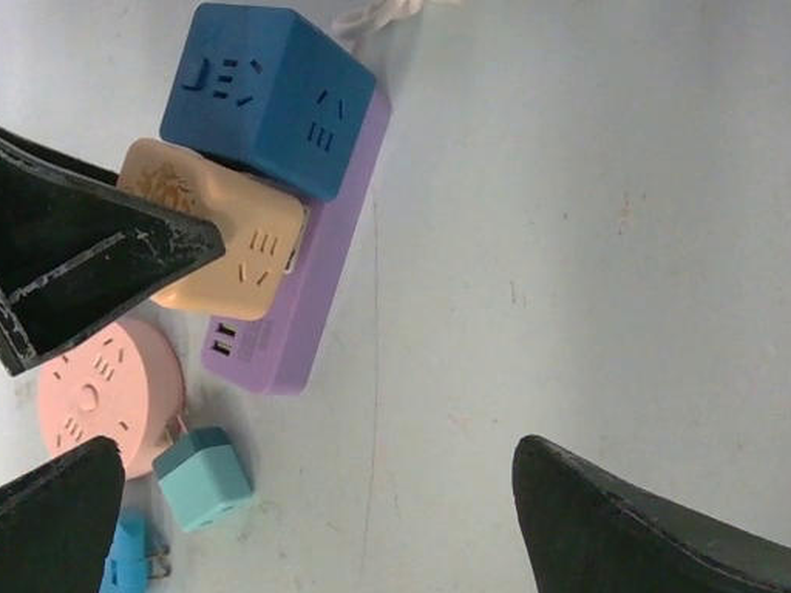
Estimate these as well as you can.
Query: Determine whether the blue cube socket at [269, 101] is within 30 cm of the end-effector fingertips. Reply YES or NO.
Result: YES
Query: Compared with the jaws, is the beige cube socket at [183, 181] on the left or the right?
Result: left
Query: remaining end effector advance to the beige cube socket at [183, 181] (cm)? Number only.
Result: 13.1
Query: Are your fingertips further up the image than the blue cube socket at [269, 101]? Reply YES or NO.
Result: NO
